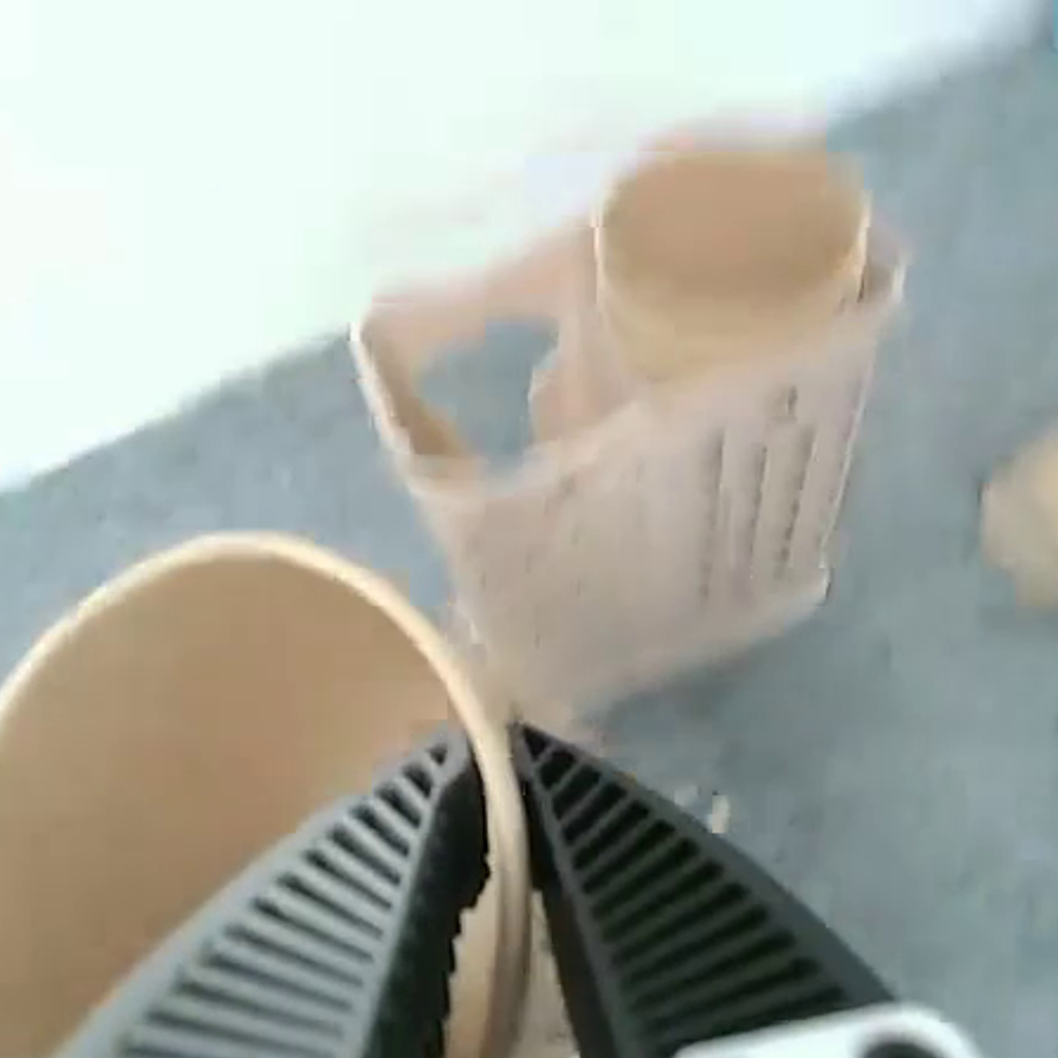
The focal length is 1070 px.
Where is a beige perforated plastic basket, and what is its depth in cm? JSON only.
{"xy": [654, 538], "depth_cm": 36.8}
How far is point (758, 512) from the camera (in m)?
0.379
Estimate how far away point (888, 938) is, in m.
0.350
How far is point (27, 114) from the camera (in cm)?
40.0
